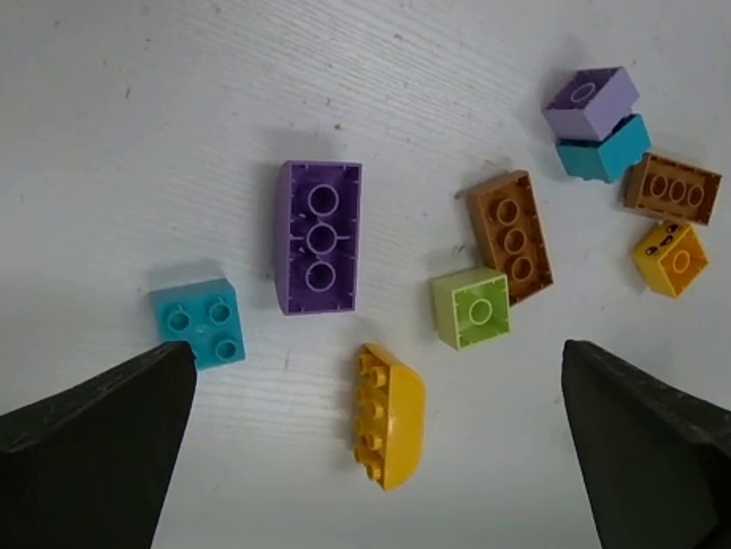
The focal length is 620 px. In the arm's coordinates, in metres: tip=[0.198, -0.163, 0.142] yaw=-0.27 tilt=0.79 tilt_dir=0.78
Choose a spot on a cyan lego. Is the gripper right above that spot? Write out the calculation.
Cyan lego: at (197, 313)
Spot straight below the gripper: (245, 261)
Error right in the picture ≈ -0.025 m
Error up in the picture ≈ -0.016 m
Picture right, in the arm's axes = (cos(yaw), sin(yaw)) = (cos(-0.27), sin(-0.27)) = (0.964, -0.267)
Picture up, in the arm's axes = (-sin(yaw), cos(yaw)) = (0.267, 0.964)
Move = error right × picture right + error up × picture up = -0.025 × (0.964, -0.267) + (-0.016) × (0.267, 0.964) = (-0.028, -0.009) m
Goal = tip + move = (0.198, -0.163) + (-0.028, -0.009) = (0.170, -0.172) m
Length of the move = √((-0.028)² + (-0.009)²) = 0.029 m
Lined up (within 0.02 m)? 0.029 ≥ 0.02, so no
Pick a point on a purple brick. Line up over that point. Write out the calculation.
Purple brick: at (317, 191)
Spot straight below the gripper: (245, 261)
Error right in the picture ≈ 0.029 m
Error up in the picture ≈ 0.030 m
Picture right, in the arm's axes = (cos(yaw), sin(yaw)) = (cos(-0.27), sin(-0.27)) = (0.964, -0.267)
Picture up, in the arm's axes = (-sin(yaw), cos(yaw)) = (0.267, 0.964)
Move = error right × picture right + error up × picture up = 0.029 × (0.964, -0.267) + 0.030 × (0.267, 0.964) = (0.036, 0.021) m
Goal = tip + move = (0.198, -0.163) + (0.036, 0.021) = (0.234, -0.142) m
Length of the move = √(0.036² + 0.021²) = 0.042 m
Lined up before the move (within 0.02 m)? 0.042 ≥ 0.02, so no
